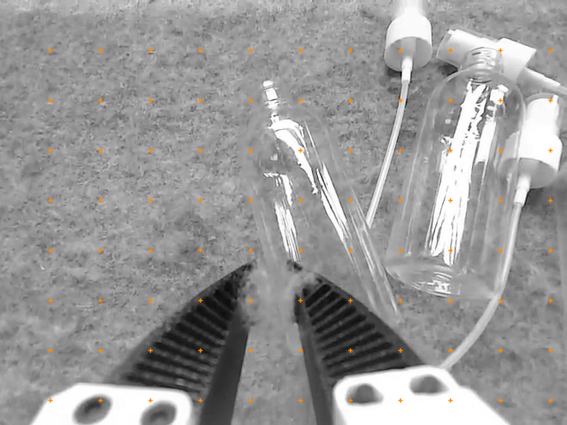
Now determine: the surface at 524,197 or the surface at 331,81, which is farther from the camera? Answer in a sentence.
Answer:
The surface at 331,81 is further away.
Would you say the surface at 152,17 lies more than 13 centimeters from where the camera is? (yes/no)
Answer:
yes
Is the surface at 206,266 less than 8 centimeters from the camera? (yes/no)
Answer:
no
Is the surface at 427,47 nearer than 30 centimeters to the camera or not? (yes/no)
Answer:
yes
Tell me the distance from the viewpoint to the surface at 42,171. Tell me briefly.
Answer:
19.1 centimeters from the camera.
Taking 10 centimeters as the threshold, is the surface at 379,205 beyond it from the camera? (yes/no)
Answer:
yes
